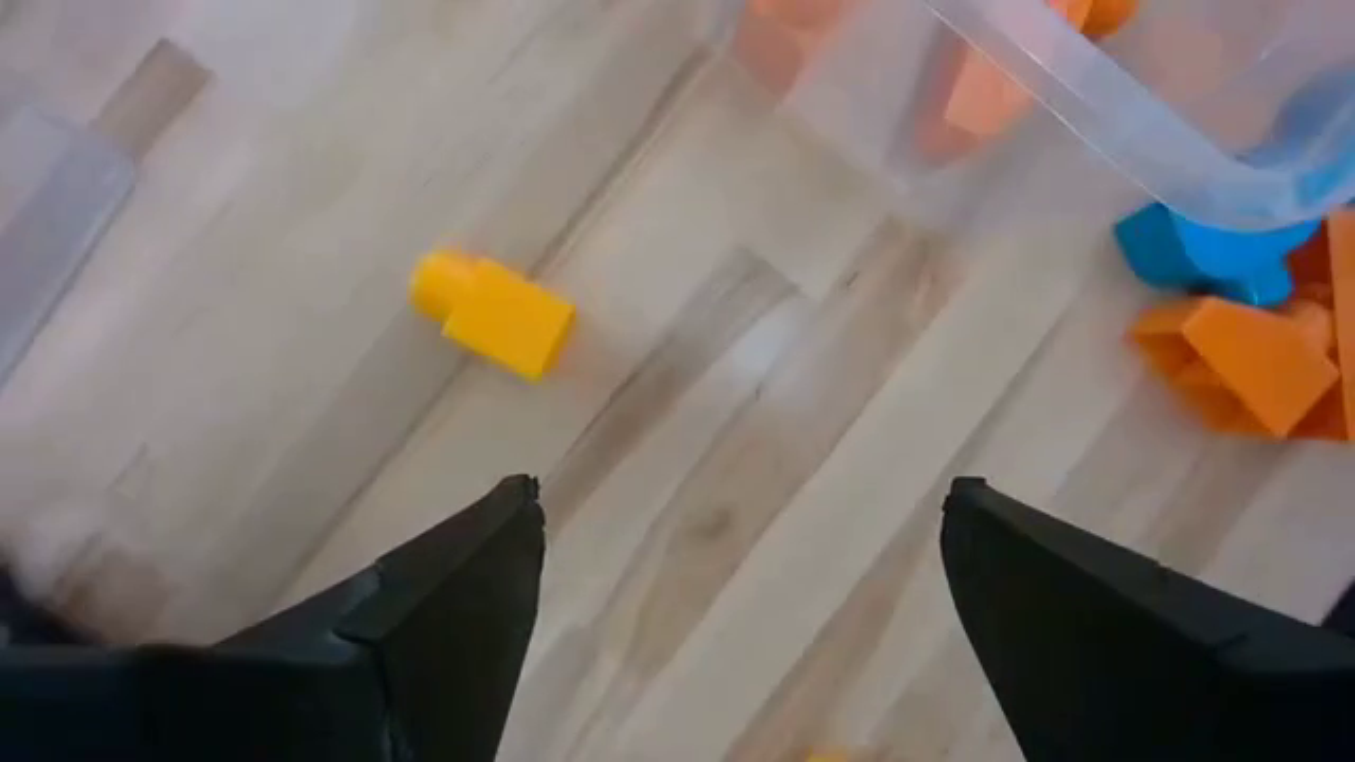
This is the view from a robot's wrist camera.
**Which side of the blue block at (x=1182, y=255), right or left in the camera view, faces away from the small yellow block at (x=504, y=318)?**
right

**A horizontal scan of the image sees the blue block at (x=1182, y=255) before the small yellow block at (x=504, y=318). At which edge, right or left, does the scan finish?**
left

